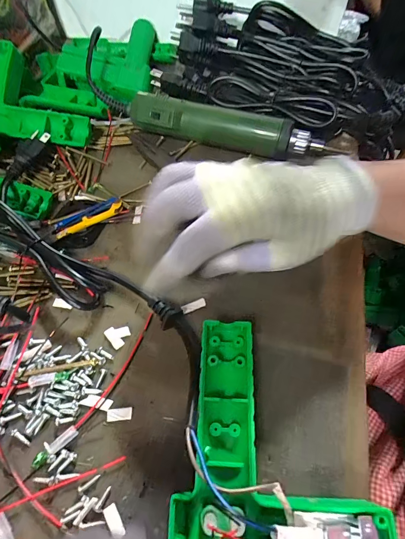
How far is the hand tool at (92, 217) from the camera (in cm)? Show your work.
Edges: (55, 231), (122, 204)
Real size across the view ~ 7.0 cm
Size in pixels = sqrt((122 - 55)**2 + (231 - 204)**2) = 72 px
Focal length ~ 310 px
Depth = focal length * real size / size in pixels = 310 * 7.0 / 72 = 30.1 cm
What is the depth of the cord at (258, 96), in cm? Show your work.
Edges: (162, 73), (337, 116)
Real size across the view ~ 21.7 cm
Size in pixels = sqrt((337 - 162)**2 + (116 - 73)**2) = 180 px
Depth = focal length * real size / size in pixels = 310 * 21.7 / 180 = 37.4 cm
